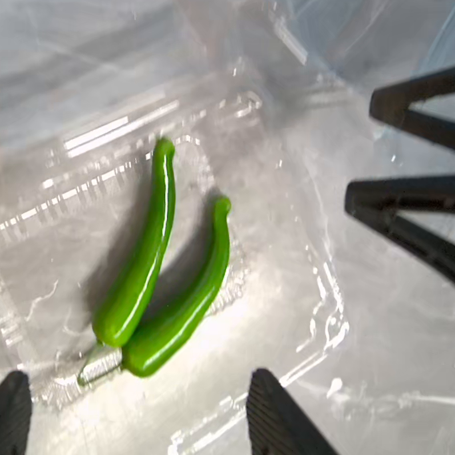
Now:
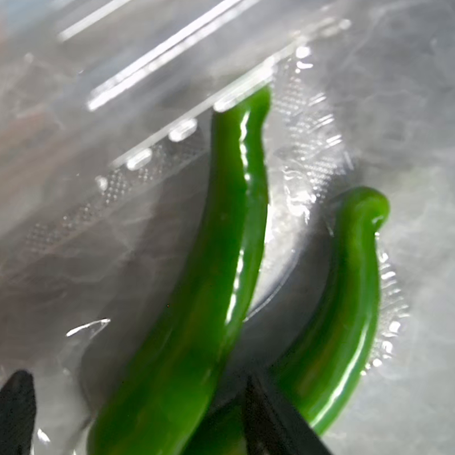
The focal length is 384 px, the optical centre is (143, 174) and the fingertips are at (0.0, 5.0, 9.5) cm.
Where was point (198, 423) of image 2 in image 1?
[151, 308]
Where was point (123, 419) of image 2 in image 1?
[112, 298]
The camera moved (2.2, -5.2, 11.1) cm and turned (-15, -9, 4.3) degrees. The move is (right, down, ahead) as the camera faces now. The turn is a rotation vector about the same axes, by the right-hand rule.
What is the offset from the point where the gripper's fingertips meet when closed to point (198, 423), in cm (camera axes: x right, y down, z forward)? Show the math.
In image 1: (151, 308)
Lens distortion: small
Corrected for the turn = (151, 308) rotated by (15, 9, -4.3) degrees = (216, 201)
Shift in y = 201 − 423 = -222 px
Pixels from centre = 201 − 174 = 27 px
Depth = (focal length × move down − pixels from centre × move ahead) / shift = (384 × (-5.2) − 27 × 11.1) / (-222) = (-1996.8 − 299.7) / (-222) = -2296.5 / (-222) = 10.3 cm
Right of the camera ≈ 1.5 cm
Down from the camera ≈ 6.2 cm
Offset = (right, down, depth) − fingertips = (1.5, 6.2, 10.3) − (0.0, 5.0, 9.5) = (1.5, 1.2, 0.8) cm
Would the fingertips close on that exact spot? maybe
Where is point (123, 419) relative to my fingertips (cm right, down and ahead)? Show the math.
In image 1: (112, 298)
Lens distortion: small
Corrected for the turn = (112, 298) rotated by (15, 9, -4.3) degrees = (178, 193)
Shift in y = 193 − 419 = -226 px
Pixels from centre = 193 − 174 = 19 px
Depth = (focal length × move down − pixels from centre × move ahead) / shift = (384 × (-5.2) − 19 × 11.1) / (-226) = (-1996.8 − 210.9) / (-226) = -2207.7 / (-226) = 9.8 cm
Right of the camera ≈ -0.5 cm
Down from the camera ≈ 5.9 cm
Offset = (right, down, depth) − fingertips = (-0.5, 5.9, 9.8) − (0.0, 5.0, 9.5) = (-0.5, 0.9, 0.3) cm
Would the fingertips close on that exact spot? yes
